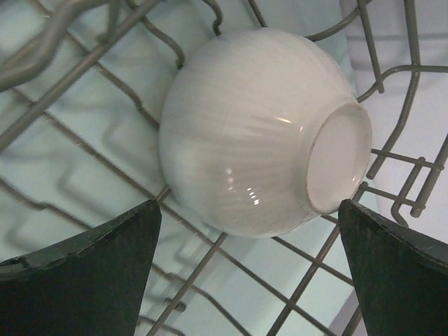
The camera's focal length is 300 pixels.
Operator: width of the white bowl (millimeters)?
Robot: 95 millimetres.
